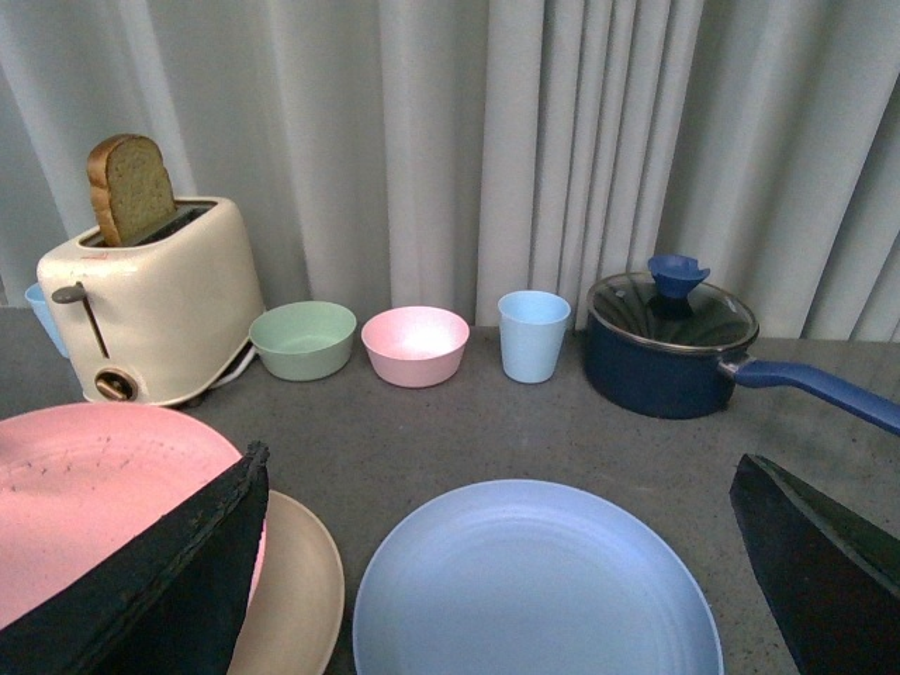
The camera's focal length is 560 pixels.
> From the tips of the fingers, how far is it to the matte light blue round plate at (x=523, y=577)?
~319 mm.
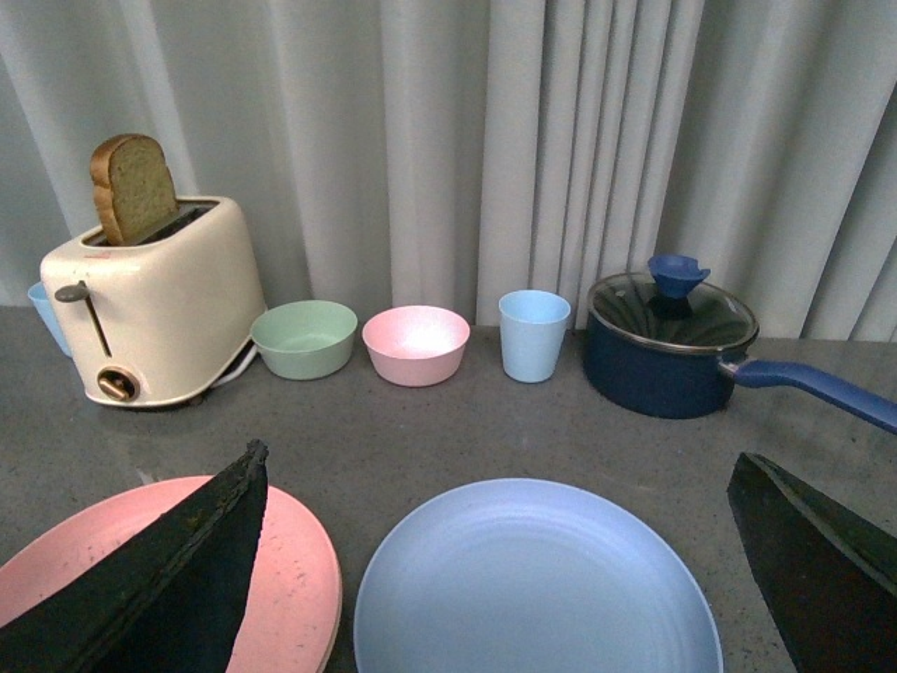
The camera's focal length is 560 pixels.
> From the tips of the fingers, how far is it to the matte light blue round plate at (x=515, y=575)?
~319 mm.
